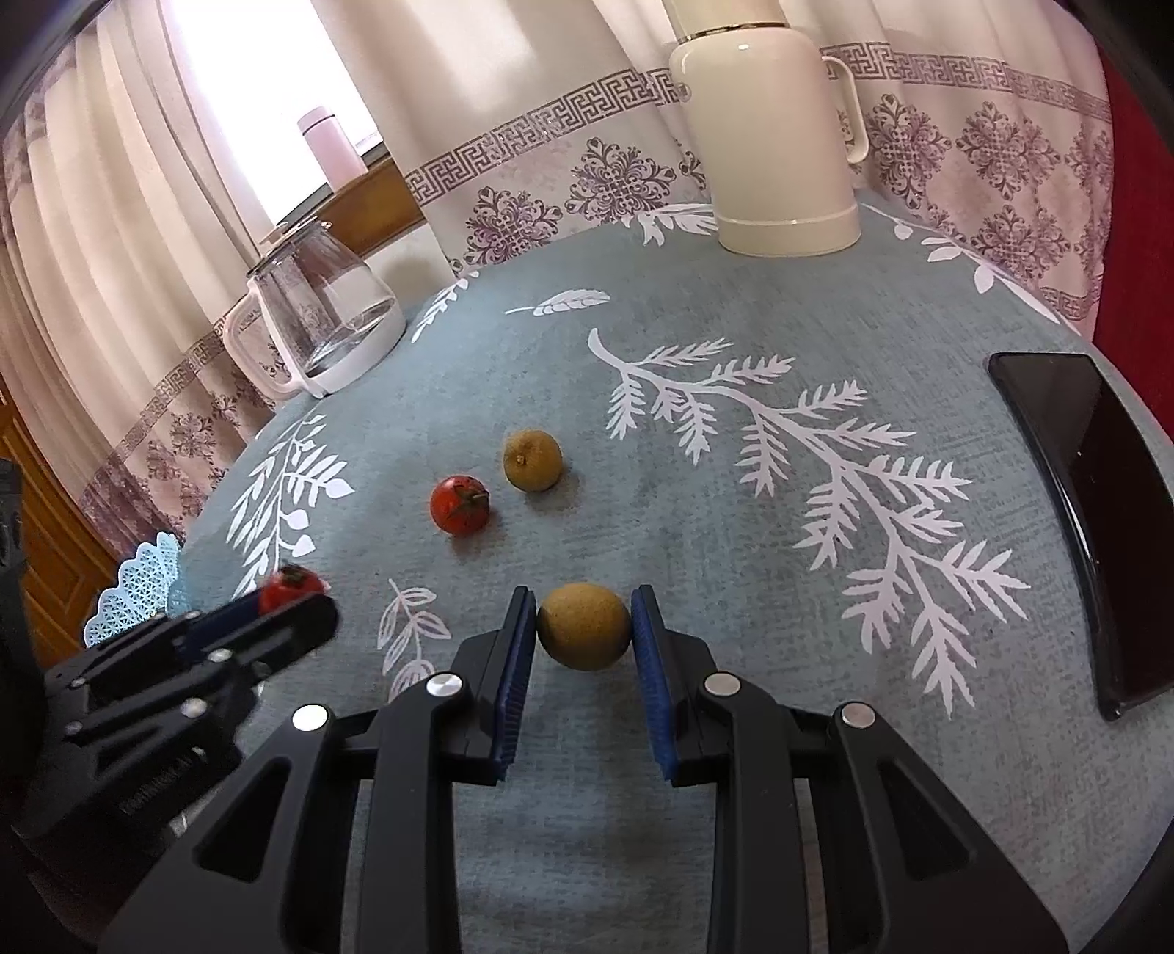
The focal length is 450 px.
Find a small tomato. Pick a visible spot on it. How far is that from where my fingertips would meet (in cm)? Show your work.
Where the fingertips would meet: at (586, 608), depth: about 12.9 cm
Small tomato: at (458, 503), depth: about 18.9 cm
Forward = object depth - fingertip depth = 18.9 - 12.9 = 6.0 cm
Right of the fingertips: about -5.5 cm
Down from the fingertips: about -2.8 cm
Straight-line distance = sqrt(forward^2 + right^2 + down^2) = sqrt(6.0^2 + (-5.5)^2 + (-2.8)^2) = 8.6 cm
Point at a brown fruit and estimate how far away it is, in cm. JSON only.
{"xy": [582, 626], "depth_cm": 11.2}
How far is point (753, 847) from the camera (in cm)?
4.1
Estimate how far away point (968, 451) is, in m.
0.125
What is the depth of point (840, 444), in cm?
15.3
